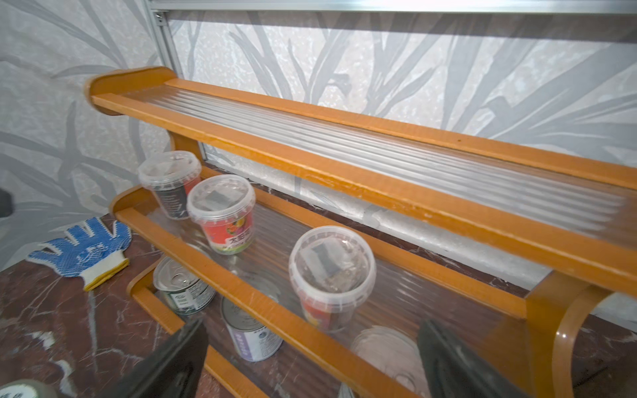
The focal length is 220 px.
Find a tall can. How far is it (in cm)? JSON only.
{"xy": [186, 293], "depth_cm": 32.2}
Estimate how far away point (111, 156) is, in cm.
57.7
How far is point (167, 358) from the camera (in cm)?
7.1
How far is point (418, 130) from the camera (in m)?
0.184
